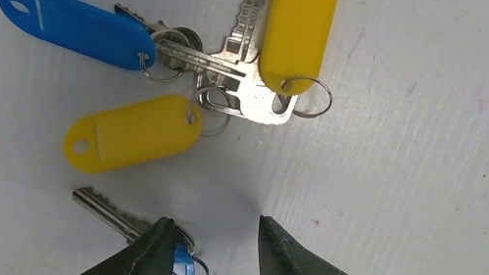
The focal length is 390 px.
<question>Once the picture is rotated 180 degrees, which would have the larger top-origin y pixel value, the yellow-tagged key at <136, 133> or the blue tag at <113, 38>?</question>
<answer>The blue tag</answer>
<question>As a diptych made by cutting this image in two, which panel shows the yellow-tagged key at <136, 133>, right or left?</question>
<answer>Left</answer>
